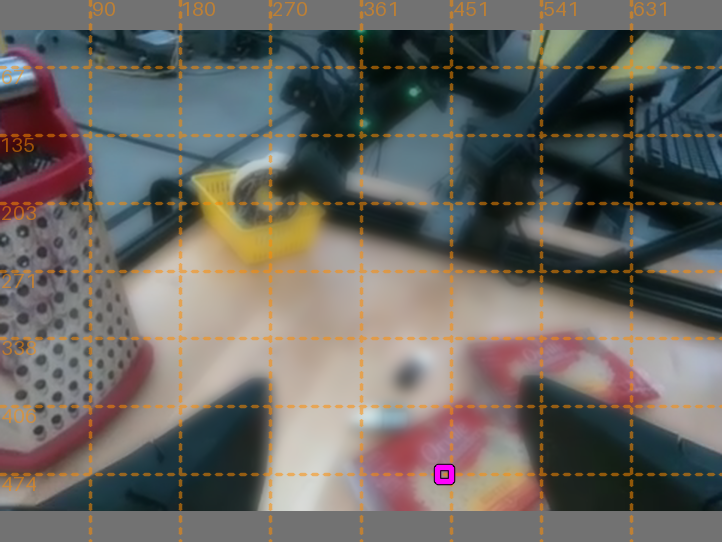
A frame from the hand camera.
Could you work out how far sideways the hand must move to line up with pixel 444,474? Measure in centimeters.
right: 6.3
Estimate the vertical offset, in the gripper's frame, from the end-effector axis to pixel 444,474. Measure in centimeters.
down: 19.6
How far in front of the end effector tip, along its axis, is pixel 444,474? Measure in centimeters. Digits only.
22.1
